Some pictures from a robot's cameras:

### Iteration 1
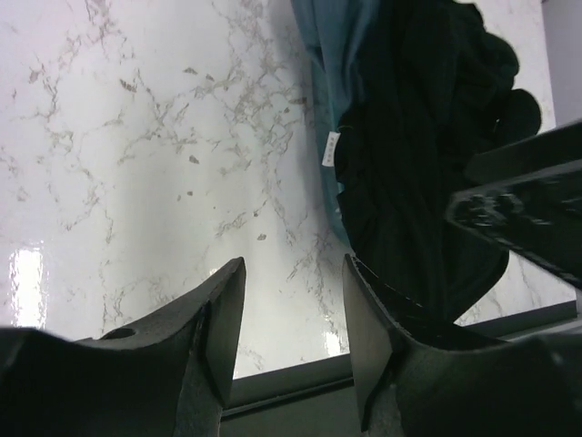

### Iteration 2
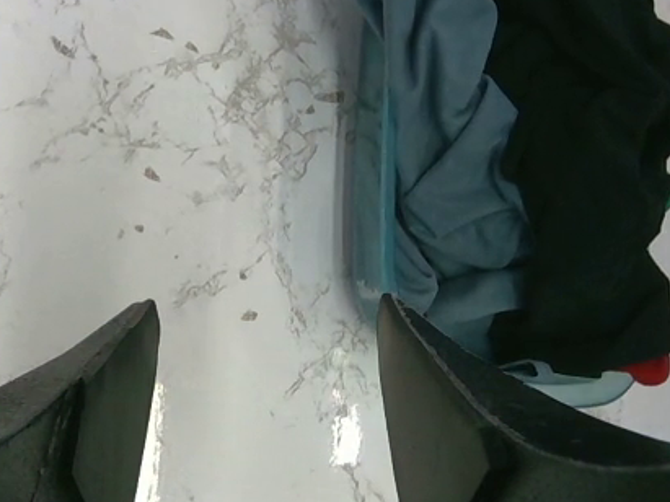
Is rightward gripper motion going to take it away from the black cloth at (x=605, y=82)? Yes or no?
no
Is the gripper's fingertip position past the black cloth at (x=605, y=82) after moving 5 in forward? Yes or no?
no
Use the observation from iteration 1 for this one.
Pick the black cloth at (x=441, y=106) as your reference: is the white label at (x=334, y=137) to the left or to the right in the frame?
left
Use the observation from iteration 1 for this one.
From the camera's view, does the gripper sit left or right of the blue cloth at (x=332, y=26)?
left
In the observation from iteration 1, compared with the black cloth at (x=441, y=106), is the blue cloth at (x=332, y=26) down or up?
up
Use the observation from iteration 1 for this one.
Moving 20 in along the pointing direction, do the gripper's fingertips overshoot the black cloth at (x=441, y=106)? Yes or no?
yes
